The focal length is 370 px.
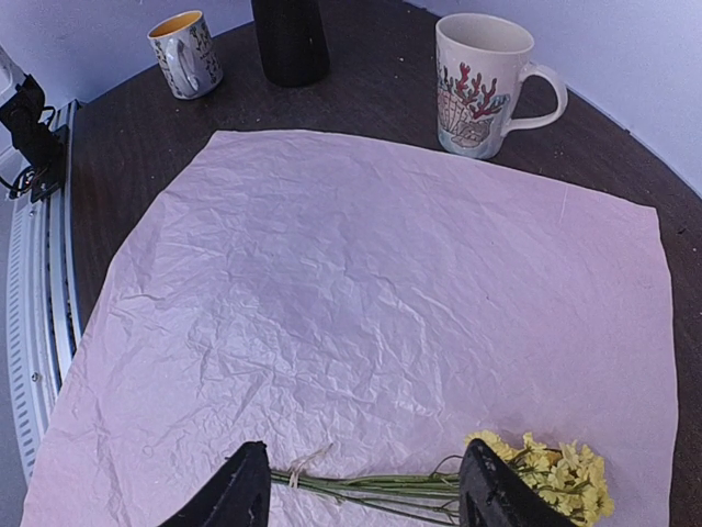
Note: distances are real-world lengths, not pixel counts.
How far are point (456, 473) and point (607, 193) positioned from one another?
329mm

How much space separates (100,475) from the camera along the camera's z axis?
0.755ft

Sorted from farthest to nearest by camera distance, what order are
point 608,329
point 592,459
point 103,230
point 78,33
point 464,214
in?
point 78,33
point 103,230
point 464,214
point 608,329
point 592,459

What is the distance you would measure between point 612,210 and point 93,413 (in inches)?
21.79

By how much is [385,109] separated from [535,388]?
0.36 metres

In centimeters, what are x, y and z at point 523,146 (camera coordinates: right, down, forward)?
(19.4, -13.2, 38.9)

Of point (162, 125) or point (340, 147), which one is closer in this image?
point (340, 147)

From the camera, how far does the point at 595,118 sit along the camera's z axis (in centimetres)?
41.5

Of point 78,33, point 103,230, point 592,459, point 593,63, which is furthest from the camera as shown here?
point 78,33

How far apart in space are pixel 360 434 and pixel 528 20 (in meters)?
0.62

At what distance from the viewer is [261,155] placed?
1.320 feet

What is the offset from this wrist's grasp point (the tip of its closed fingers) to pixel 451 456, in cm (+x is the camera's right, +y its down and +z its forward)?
(6.5, 8.2, 13.9)

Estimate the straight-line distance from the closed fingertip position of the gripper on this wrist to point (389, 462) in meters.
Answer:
0.17

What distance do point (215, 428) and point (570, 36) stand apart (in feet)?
2.14

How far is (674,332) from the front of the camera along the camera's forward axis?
25.8 cm

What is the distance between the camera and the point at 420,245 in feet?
1.07

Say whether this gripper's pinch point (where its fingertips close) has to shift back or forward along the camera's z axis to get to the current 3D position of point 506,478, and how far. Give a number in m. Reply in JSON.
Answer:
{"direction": "back", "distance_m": 0.025}

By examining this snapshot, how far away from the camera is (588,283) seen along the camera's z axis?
0.29 m

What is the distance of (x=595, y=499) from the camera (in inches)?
6.45

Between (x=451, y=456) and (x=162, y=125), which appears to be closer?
(x=451, y=456)

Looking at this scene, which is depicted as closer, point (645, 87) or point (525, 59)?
point (525, 59)

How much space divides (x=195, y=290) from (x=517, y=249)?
29.4 centimetres

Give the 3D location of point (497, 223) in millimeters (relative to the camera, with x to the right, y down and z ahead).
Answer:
(133, -35, 334)

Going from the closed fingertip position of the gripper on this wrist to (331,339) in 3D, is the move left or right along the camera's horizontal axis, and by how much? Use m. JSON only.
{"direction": "left", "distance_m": 0.021}

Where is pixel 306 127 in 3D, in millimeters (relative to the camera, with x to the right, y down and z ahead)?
(-61, -161, 429)

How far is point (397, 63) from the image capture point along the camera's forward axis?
0.50 meters

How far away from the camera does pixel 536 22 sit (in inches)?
17.95
